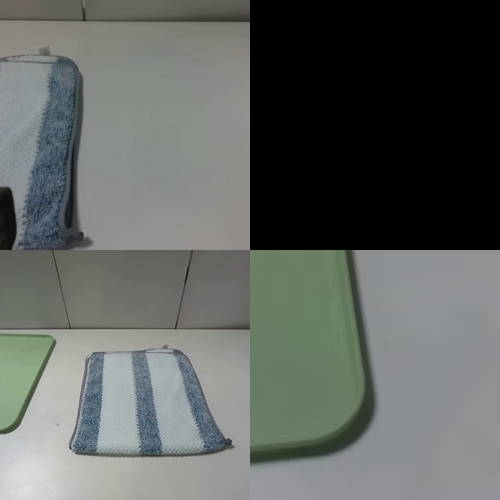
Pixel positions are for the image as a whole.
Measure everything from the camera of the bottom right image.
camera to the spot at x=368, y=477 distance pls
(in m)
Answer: 0.381
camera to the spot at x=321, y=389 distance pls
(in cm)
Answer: 40.4
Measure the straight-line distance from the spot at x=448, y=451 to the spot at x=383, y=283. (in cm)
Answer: 11.4
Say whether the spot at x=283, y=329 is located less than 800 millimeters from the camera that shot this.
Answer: yes
